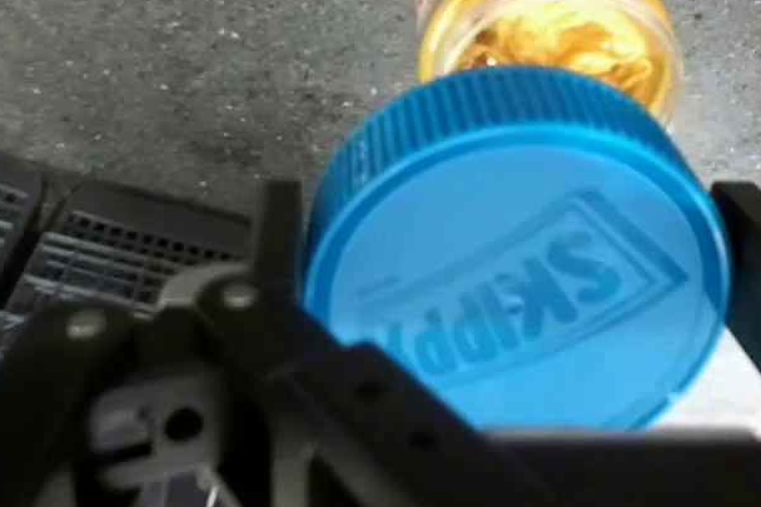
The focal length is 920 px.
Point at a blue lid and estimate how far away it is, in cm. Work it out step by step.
Pixel: (521, 254)
Edge pixels: (352, 134), (703, 359)
Apparent size = √((703 - 352)² + (359 - 134)²) = 417 px
Real size ≈ 6.9 cm
Depth = focal length × real size / apparent size = 920 × 6.9 / 417 = 15.2 cm
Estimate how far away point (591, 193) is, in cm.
14.2
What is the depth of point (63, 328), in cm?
11.0
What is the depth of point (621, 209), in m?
0.143
